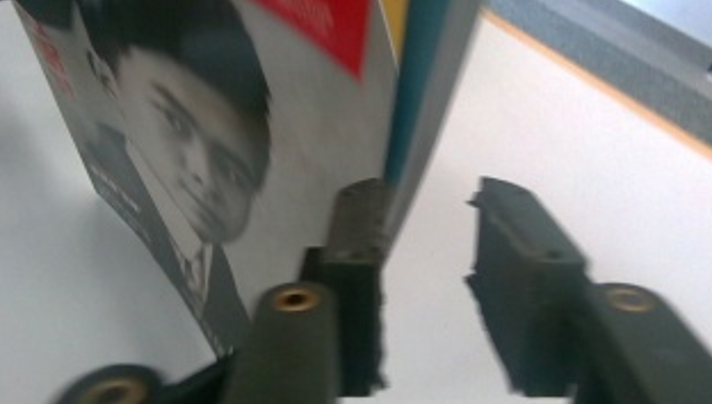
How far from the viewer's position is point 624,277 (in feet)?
1.04

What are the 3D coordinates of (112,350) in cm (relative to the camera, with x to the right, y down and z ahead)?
(-13.3, 8.2, 28.3)

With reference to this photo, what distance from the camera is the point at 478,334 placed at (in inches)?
11.46

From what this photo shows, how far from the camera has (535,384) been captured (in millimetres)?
76

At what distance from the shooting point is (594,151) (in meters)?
0.39

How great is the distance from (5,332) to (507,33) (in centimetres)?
47.1

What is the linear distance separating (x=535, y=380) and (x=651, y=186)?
35.6 centimetres

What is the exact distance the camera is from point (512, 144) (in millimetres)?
392

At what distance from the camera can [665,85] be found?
61.25 inches

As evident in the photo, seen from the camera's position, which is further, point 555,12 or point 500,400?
point 555,12

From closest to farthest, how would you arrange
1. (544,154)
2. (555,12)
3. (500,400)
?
1. (500,400)
2. (544,154)
3. (555,12)

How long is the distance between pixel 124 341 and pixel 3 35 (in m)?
0.36

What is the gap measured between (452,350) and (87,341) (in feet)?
0.67

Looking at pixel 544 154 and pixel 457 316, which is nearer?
pixel 457 316

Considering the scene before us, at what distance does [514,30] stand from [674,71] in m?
1.45

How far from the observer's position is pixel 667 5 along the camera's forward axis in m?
1.57

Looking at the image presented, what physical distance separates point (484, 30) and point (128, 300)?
0.40 m

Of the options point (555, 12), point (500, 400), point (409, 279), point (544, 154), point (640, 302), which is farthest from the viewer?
point (555, 12)

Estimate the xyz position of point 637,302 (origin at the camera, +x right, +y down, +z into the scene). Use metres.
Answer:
(0.039, 0.014, 0.066)

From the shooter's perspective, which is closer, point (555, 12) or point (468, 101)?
point (468, 101)

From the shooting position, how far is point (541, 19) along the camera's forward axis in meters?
1.79

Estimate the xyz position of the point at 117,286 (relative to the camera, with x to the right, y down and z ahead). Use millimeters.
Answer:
(-143, 51, 308)

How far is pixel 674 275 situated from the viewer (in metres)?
0.32
